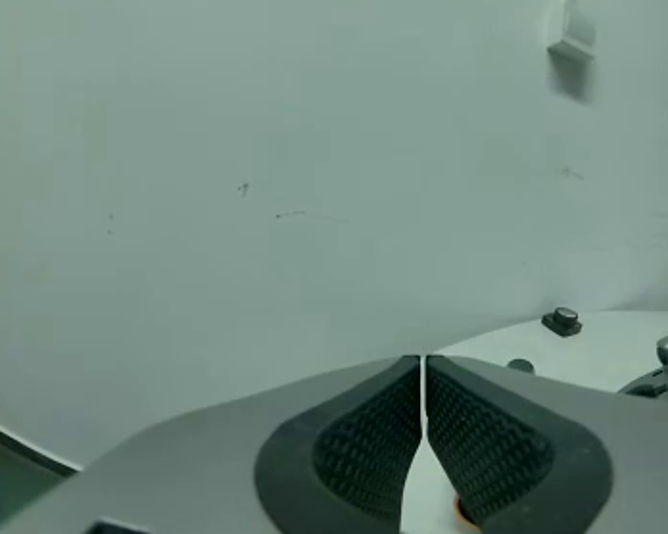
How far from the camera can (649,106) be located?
31.6 centimetres

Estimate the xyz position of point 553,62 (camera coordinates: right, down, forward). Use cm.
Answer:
(35.5, -34.7, 31.8)

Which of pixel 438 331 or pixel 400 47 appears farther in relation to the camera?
pixel 438 331

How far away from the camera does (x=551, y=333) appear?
43.0cm

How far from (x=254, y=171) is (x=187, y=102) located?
143 millimetres

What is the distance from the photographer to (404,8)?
0.314 meters

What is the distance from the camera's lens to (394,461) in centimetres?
9.5

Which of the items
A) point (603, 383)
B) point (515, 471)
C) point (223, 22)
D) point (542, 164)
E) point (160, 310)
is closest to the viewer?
point (515, 471)

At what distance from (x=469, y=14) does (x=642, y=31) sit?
0.453 meters

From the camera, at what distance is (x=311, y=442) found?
6.7cm

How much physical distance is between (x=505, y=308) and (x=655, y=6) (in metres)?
0.813

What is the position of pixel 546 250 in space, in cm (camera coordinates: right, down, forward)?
(38.5, -1.9, 43.8)

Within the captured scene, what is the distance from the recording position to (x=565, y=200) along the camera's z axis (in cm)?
40.4

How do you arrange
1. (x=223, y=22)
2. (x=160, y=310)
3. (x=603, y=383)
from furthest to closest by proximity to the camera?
(x=160, y=310), (x=223, y=22), (x=603, y=383)

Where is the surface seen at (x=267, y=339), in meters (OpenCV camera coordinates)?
(-0.111, 0.119, 0.499)

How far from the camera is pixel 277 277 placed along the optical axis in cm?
46.2

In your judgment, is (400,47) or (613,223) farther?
(613,223)

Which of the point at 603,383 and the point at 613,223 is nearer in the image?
the point at 603,383

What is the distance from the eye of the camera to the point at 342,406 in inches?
3.18

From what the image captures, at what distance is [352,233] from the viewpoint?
43.5cm

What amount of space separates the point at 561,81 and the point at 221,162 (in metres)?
0.573

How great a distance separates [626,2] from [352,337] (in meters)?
0.892

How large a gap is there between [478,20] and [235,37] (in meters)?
0.369
